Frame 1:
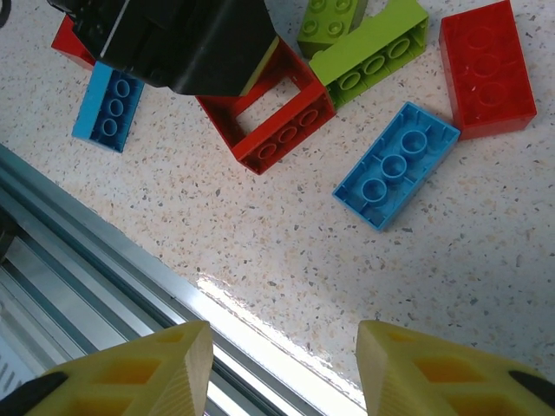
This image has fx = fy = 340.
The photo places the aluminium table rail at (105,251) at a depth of 265 mm.
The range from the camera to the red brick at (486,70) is 169 mm.
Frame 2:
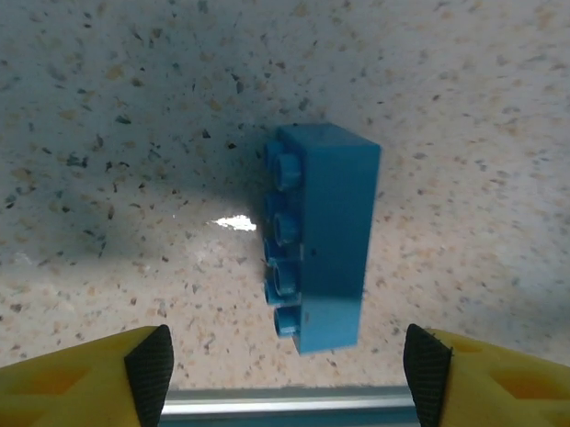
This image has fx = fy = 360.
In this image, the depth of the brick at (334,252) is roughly 96 mm.
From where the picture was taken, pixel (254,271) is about 129 mm away.
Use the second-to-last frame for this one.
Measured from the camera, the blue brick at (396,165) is 181 mm away.
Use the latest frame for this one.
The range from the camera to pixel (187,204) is 113 mm.
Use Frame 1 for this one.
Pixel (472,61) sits 173 mm from the camera.
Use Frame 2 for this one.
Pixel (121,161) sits 103 mm from the camera.
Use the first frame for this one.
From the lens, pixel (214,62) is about 156 mm away.
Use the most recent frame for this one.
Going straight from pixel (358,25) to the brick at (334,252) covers 67 mm.
